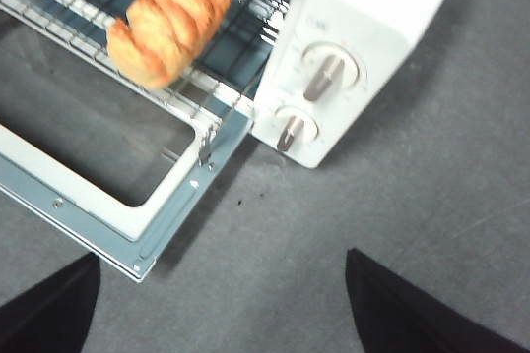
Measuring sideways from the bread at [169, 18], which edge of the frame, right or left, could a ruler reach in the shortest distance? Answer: left
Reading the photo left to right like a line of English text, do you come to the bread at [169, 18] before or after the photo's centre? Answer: before
